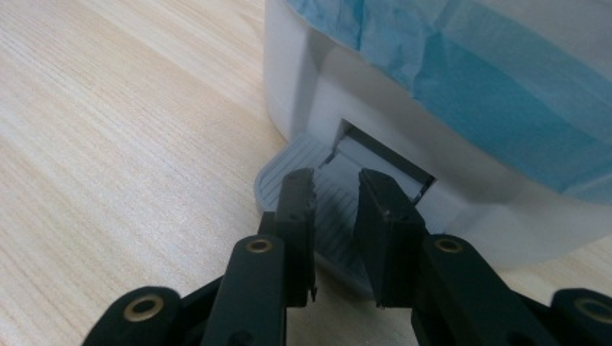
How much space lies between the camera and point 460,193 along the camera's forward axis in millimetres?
87

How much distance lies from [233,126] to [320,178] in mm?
64

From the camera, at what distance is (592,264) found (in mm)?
142

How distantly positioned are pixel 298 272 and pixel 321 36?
0.214 feet

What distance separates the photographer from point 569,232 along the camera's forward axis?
0.095 metres

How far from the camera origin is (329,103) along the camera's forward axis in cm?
10.9

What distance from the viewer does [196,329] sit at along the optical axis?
0.061 metres

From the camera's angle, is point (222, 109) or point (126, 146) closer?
point (126, 146)

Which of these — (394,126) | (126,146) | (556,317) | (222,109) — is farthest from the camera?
(222,109)

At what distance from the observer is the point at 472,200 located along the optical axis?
0.085 meters

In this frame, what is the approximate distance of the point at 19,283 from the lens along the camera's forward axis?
0.096 meters

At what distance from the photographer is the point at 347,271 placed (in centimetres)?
9.0

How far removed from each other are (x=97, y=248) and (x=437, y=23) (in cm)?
12.0

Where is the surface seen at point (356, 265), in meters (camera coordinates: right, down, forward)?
(0.015, 0.027, 0.091)

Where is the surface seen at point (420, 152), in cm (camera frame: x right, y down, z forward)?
(3.2, -0.6, 8.8)

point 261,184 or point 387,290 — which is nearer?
point 387,290

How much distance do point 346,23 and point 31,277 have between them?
4.73 inches

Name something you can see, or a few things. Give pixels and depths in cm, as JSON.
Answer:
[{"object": "translucent liner bag", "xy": [491, 93], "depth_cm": 6.0}]
